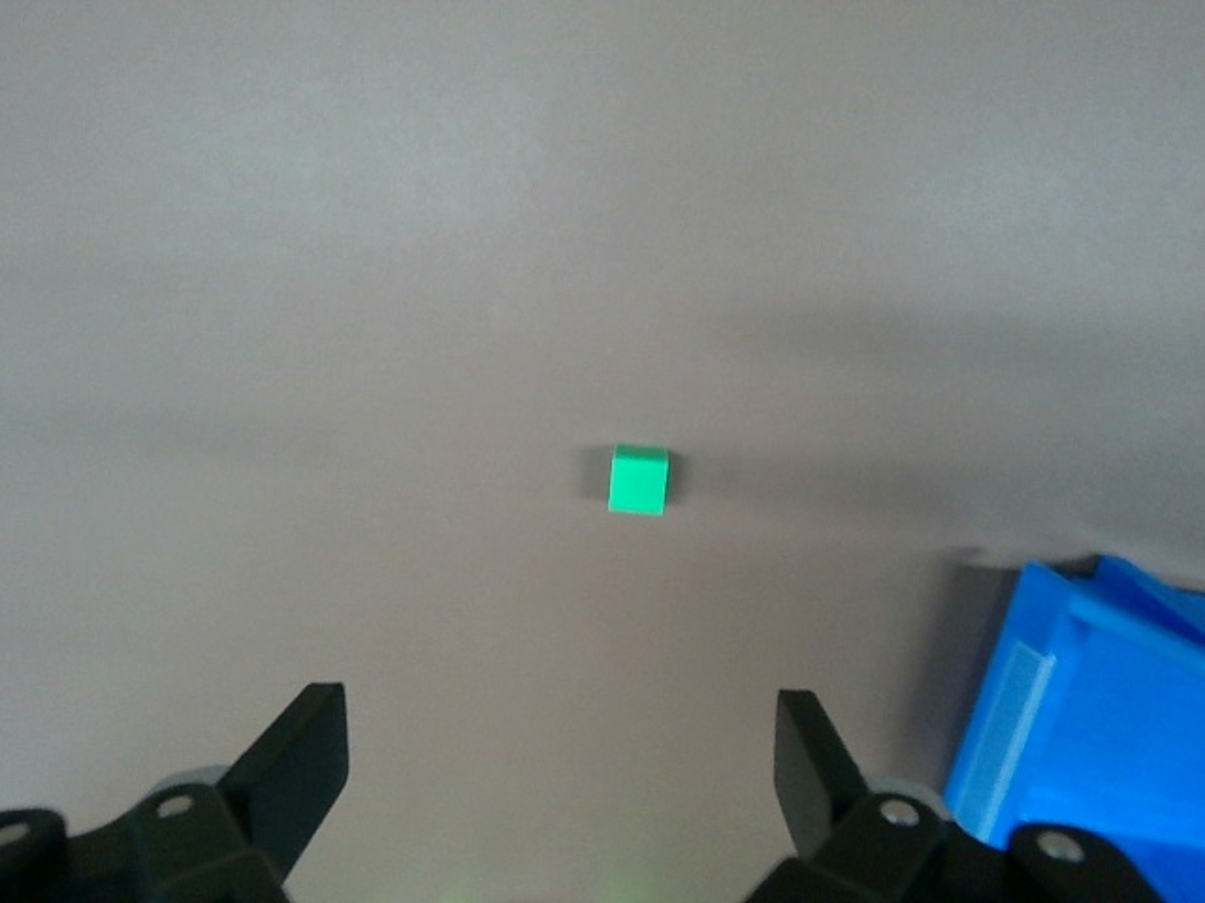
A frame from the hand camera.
Does the green cube seen at x=637, y=469 surpass 4 inches in width? Return a boolean. -> false
Measure the straight-line distance from the blue bin seen at x=1085, y=734 to the green cube seen at x=637, y=469. -> around 15 inches
Looking at this photo, what's the depth of the green cube seen at x=637, y=469? -> around 18 inches
